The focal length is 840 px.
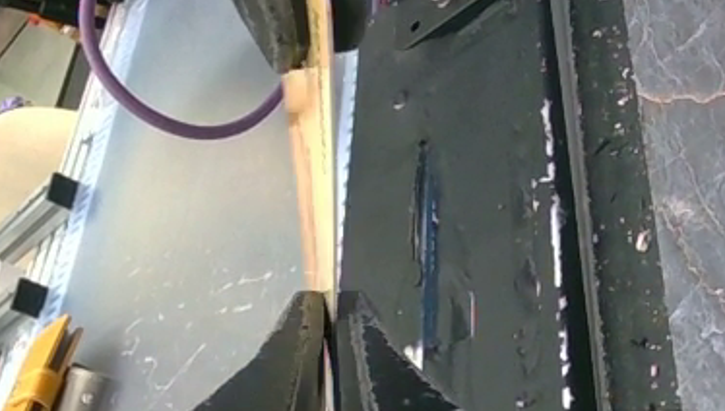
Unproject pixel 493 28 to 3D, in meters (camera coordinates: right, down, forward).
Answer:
(0.057, -0.078, 0.369)

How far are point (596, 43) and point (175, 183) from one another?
0.346 m

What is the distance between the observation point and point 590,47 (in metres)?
0.326

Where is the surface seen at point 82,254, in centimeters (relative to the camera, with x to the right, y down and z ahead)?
(-22.9, 4.0, 67.7)

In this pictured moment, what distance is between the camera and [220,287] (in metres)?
0.467

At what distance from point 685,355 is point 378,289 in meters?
0.141

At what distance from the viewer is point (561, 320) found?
27.4 cm

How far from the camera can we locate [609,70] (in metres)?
0.311

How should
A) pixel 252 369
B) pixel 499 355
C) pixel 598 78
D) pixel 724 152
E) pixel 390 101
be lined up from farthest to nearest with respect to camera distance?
pixel 390 101
pixel 598 78
pixel 499 355
pixel 724 152
pixel 252 369

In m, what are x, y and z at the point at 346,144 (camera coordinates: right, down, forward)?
(-0.008, -0.030, 0.419)

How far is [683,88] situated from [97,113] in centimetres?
66.0

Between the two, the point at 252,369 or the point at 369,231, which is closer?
the point at 252,369

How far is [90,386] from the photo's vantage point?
1.780ft

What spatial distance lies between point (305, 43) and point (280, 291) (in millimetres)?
304

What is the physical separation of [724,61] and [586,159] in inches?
2.25

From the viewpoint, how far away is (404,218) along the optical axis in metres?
0.357

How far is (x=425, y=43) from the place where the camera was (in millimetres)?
399

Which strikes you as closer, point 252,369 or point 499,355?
point 252,369

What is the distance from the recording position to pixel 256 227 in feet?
1.514

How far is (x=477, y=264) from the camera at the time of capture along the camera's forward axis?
1.031 feet

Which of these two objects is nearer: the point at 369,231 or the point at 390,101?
the point at 369,231

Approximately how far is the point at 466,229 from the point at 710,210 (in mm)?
99

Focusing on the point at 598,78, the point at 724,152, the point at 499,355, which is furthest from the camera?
the point at 598,78
